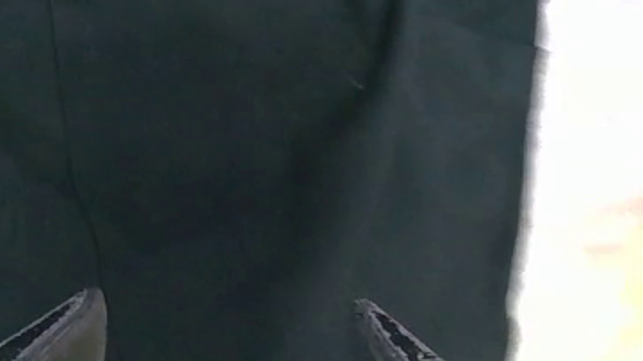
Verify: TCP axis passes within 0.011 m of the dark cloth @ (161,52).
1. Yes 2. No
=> 2.
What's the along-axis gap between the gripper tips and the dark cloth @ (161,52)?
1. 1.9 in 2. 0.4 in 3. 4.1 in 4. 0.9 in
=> 3.
